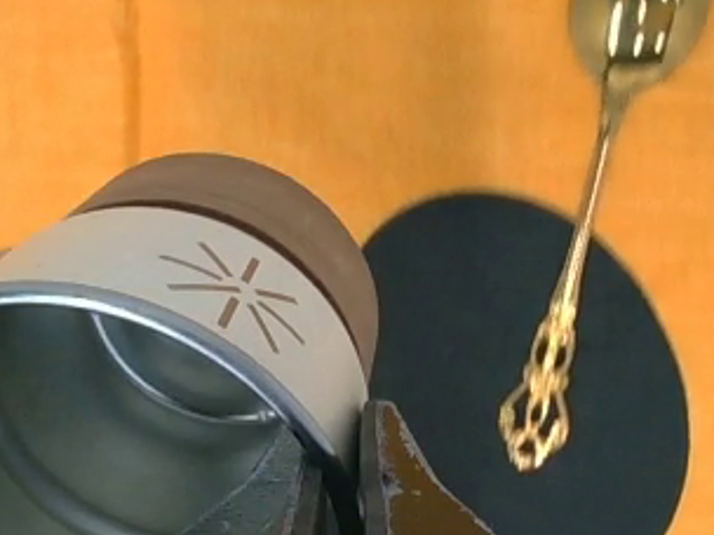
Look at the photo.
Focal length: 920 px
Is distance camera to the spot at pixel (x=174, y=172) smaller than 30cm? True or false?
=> True
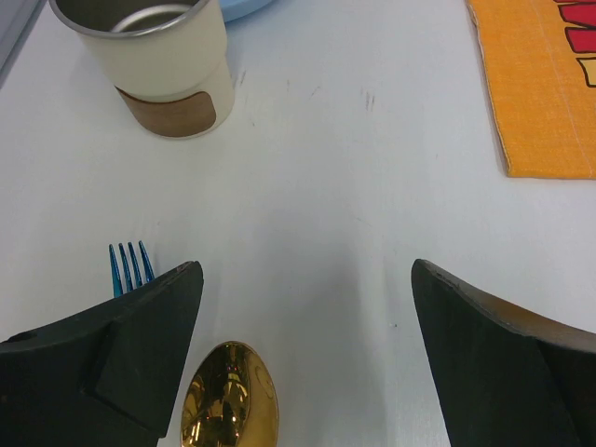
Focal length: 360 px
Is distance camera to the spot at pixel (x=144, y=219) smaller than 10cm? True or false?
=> False
